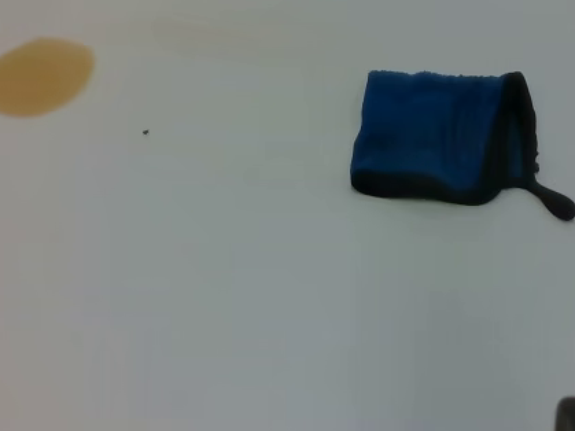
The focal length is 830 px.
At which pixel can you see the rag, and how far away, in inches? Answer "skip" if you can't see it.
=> column 442, row 135, 22.5 in
